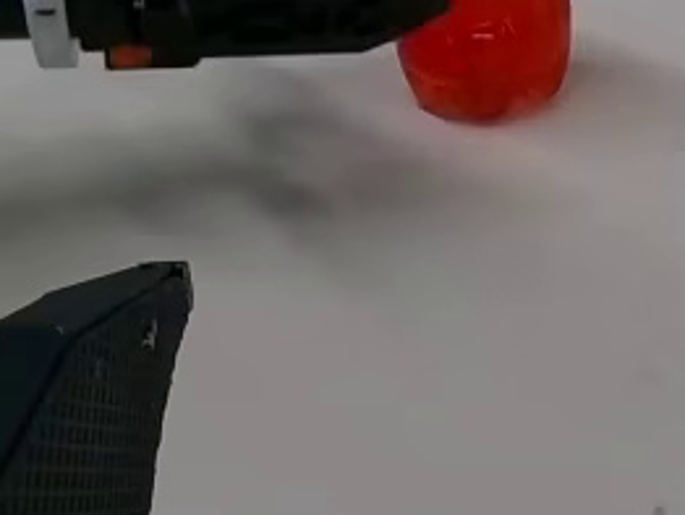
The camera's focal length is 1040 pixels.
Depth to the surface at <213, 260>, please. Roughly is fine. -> approximately 0.32 m
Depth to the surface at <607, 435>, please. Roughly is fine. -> approximately 0.24 m
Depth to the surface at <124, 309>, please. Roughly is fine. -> approximately 0.09 m
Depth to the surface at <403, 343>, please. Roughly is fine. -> approximately 0.28 m
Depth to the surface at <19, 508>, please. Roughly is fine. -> approximately 0.07 m
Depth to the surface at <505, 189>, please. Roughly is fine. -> approximately 0.33 m
